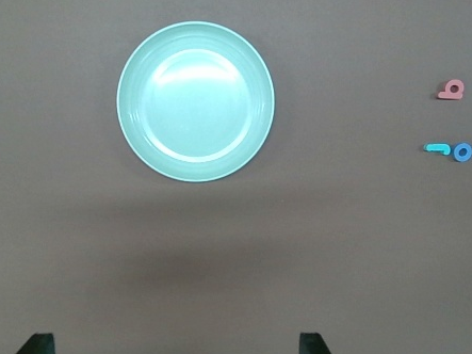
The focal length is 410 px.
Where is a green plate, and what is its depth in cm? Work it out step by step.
Location: (195, 101)
Opposite edges: (139, 45), (251, 157)
Span in pixels = sqrt((251 - 139)^2 + (157 - 45)^2) = 158 px
True span ≈ 19.6 cm
Distance from the camera = focal length * true span / span in pixels = 410 * 19.6 / 158 = 50.9 cm
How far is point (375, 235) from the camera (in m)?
0.576
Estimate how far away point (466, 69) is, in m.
0.537
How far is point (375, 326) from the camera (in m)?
0.601
